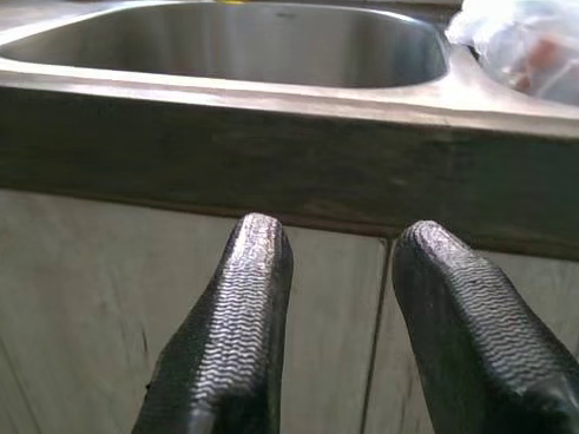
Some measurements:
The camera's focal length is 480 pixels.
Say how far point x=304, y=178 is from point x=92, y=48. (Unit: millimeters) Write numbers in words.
four hundred twenty-nine millimetres
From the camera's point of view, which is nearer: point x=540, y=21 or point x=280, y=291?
point x=280, y=291
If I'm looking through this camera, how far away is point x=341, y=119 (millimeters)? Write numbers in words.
two hundred seventy-nine millimetres
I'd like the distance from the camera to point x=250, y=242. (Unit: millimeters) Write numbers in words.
eighty-eight millimetres
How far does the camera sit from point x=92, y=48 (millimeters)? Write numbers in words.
five hundred ninety-four millimetres
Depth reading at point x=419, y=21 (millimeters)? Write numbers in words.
six hundred twenty-four millimetres
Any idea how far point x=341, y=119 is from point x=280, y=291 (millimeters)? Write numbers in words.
two hundred sixteen millimetres
